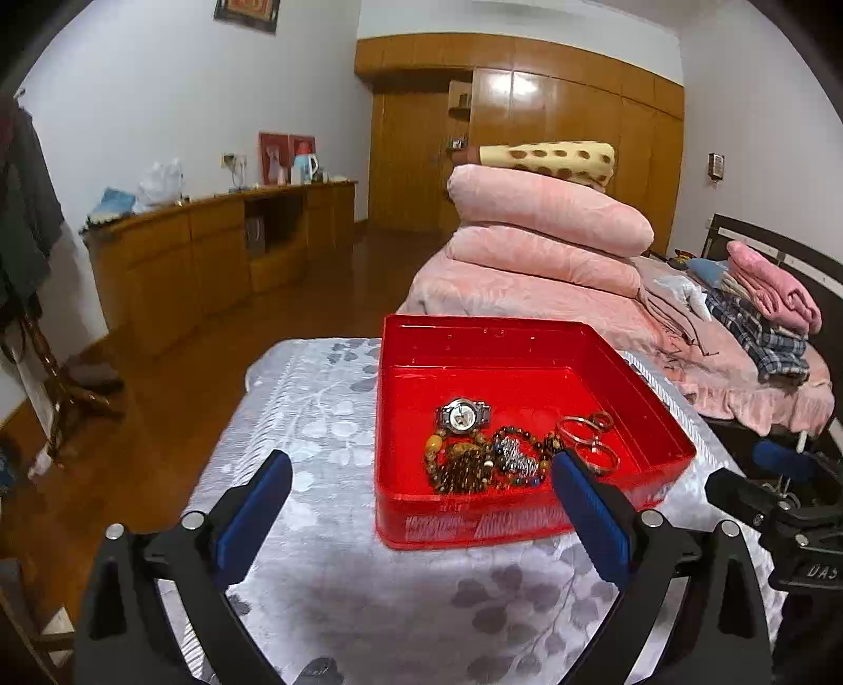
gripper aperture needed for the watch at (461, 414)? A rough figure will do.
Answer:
Close to 3 centimeters.
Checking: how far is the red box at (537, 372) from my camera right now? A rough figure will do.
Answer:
Roughly 39 centimeters from the viewpoint.
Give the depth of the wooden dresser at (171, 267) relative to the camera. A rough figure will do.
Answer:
It's 108 centimeters away.
